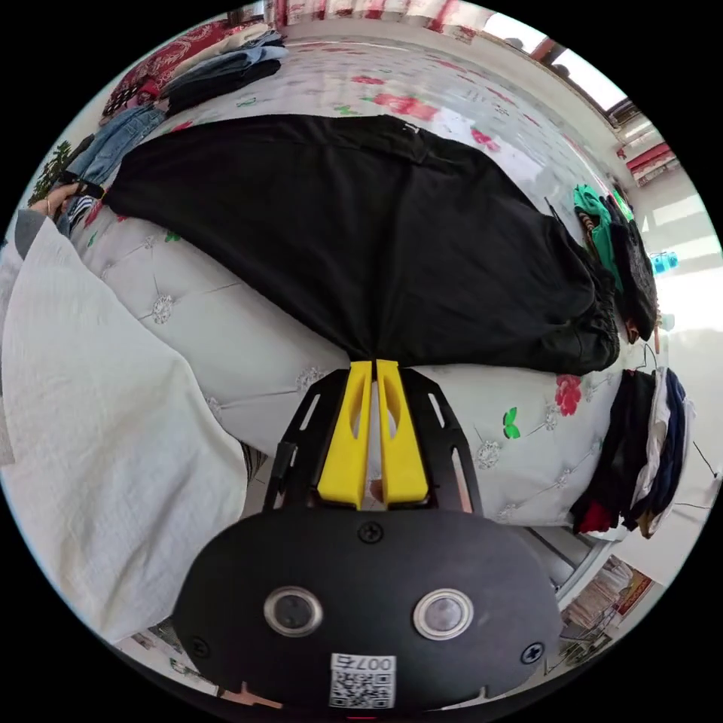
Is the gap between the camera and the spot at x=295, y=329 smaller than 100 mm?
nope

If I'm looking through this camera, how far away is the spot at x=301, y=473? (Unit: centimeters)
I'd estimate 6.4 cm.

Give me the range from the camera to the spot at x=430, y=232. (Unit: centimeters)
Its depth is about 17.9 cm.

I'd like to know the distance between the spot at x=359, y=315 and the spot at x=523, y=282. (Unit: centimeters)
I get 20.2 cm.

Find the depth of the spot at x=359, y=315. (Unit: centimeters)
The spot at x=359, y=315 sits about 17.4 cm away.

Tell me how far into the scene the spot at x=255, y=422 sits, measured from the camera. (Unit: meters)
0.175 m from the camera.

